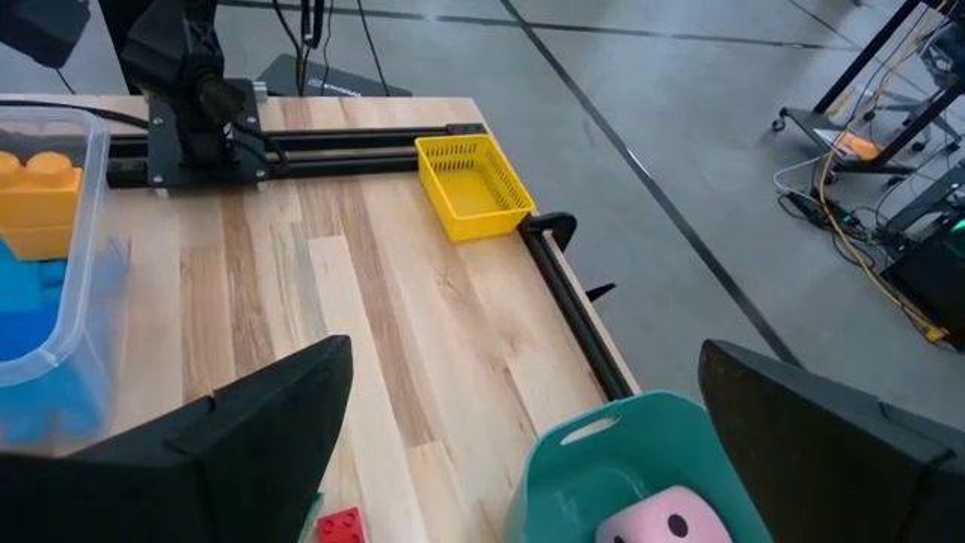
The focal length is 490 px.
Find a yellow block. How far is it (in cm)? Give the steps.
Position in the image: (41, 183)
Endpoints: (40, 154), (40, 227)
Apparent size = 227 − 154 = 73 px
Physical size ≈ 6.1 cm
Depth = focal length × physical size / apparent size = 490 × 6.1 / 73 = 40.9 cm
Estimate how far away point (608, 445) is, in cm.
44.3
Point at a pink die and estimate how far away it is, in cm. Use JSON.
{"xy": [671, 519], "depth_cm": 38.0}
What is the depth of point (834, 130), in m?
2.894
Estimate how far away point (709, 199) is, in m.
2.384
